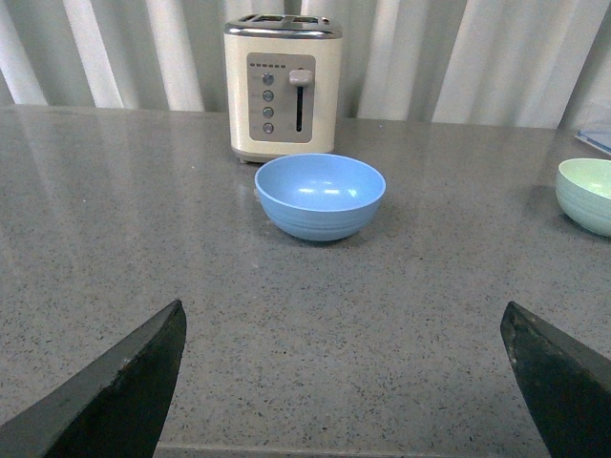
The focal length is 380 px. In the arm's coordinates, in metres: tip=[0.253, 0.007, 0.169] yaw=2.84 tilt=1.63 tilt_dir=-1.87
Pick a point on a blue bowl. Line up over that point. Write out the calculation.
Blue bowl: pixel (321, 197)
Where the gripper would land: below the image
Error right in the image: about 0.014 m
Error up in the image: about 0.342 m
Image right, in the arm's axes = (cos(yaw), sin(yaw)) = (cos(2.84), sin(2.84)) = (-0.955, 0.297)
Image up, in the arm's axes = (-sin(yaw), cos(yaw)) = (-0.297, -0.955)
Move = error right * image right + error up * image up = 0.014 * (-0.955, 0.297) + 0.342 * (-0.297, -0.955) = (-0.115, -0.322) m
New position = tip + move = (0.253, 0.007) + (-0.115, -0.322) = (0.138, -0.315) m
Distance to move = sqrt((-0.115)^2 + (-0.322)^2) = 0.342 m
Lined up before moving (within 0.02 m)? 0.342 >= 0.02, so no
